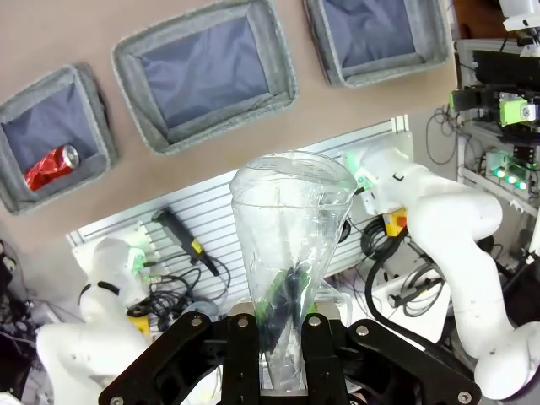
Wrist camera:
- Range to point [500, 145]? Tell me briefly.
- I'd estimate 141.5 cm.
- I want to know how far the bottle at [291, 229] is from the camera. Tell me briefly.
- Estimated at 12.0 cm.
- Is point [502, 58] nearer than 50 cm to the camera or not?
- No.
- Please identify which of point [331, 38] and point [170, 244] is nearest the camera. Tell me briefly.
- Point [331, 38].
